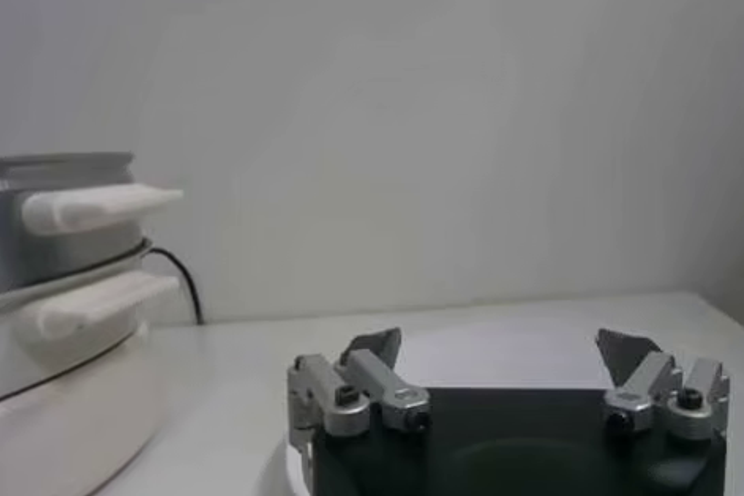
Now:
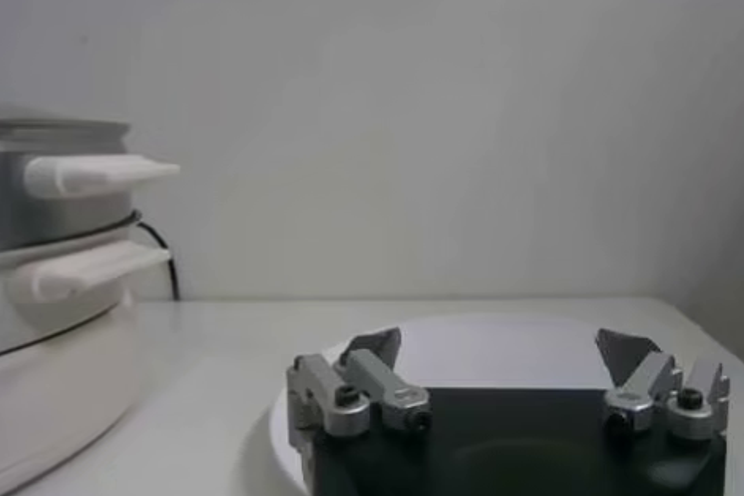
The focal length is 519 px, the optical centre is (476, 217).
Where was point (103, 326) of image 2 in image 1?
[117, 358]
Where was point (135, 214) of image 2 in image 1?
[144, 241]
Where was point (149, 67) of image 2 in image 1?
[157, 94]
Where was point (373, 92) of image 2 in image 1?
[379, 101]
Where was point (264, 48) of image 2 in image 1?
[268, 66]
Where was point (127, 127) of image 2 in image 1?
[129, 156]
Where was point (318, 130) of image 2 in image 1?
[327, 144]
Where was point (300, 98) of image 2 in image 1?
[307, 113]
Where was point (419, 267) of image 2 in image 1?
[438, 275]
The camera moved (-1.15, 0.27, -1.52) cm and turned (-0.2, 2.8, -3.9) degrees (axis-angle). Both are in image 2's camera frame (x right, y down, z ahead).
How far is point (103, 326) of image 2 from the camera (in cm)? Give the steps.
Same point in image 1: (117, 358)
Lens distortion: small
With the camera's turn undone = (117, 358) rotated by (0.2, -2.8, 3.9) degrees = (69, 335)
Disparity in x = 69 - 103 = -34 px
Pixels from centre = 69 - 476 = -407 px
Depth = (focal length * move right - pixels from centre * move ahead) / disparity = (519 * (-1.15) - (-407) * (-1.52)) / (-34) = (-596.85 - 618.64) / (-34) = -1215.49 / (-34) = 35.7 cm
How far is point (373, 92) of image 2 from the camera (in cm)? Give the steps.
Same point in image 1: (379, 101)
Lens distortion: small
With the camera's turn undone = (379, 101) rotated by (0.2, -2.8, 3.9) degrees = (361, 91)
Disparity in x = 361 - 373 = -12 px
Pixels from centre = 361 - 476 = -115 px
Depth = (focal length * move right - pixels from centre * move ahead) / disparity = (519 * (-1.15) - (-115) * (-1.52)) / (-12) = (-596.85 - 174.8) / (-12) = -771.65 / (-12) = 64.3 cm
